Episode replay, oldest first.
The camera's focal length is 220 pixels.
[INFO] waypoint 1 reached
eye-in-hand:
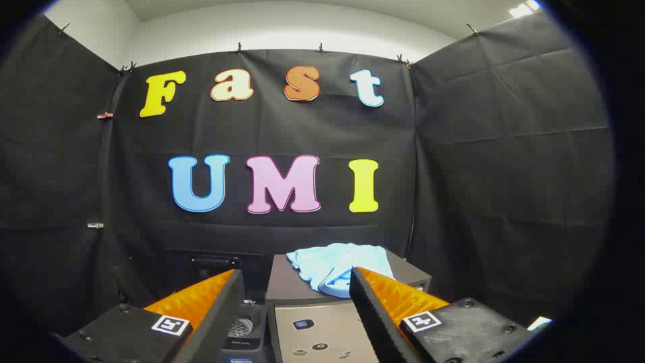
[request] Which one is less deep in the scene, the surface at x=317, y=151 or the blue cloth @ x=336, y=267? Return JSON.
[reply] {"answer": "blue cloth @ x=336, y=267"}
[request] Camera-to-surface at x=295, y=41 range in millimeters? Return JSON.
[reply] {"answer_mm": 1082}
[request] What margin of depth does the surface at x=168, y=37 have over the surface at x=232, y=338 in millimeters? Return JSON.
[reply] {"answer_mm": 466}
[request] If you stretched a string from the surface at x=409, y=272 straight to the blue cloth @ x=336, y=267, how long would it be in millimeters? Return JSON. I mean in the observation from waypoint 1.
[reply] {"answer_mm": 193}
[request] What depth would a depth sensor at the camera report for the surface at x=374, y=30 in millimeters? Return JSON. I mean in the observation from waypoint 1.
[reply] {"answer_mm": 1161}
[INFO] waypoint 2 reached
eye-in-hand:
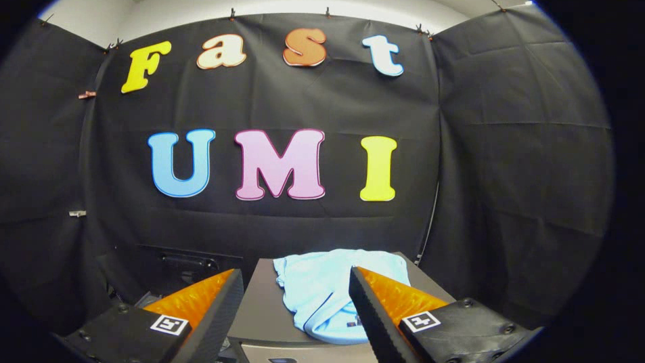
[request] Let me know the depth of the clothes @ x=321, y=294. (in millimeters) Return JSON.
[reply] {"answer_mm": 327}
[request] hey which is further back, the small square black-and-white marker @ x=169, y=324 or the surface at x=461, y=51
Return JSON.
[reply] {"answer": "surface at x=461, y=51"}
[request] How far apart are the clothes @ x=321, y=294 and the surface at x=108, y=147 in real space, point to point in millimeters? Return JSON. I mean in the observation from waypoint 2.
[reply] {"answer_mm": 1147}
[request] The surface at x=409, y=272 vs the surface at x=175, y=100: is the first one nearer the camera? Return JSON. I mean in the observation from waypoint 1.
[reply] {"answer": true}
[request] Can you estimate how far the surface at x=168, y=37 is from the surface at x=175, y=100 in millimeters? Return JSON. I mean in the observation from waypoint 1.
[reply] {"answer_mm": 707}
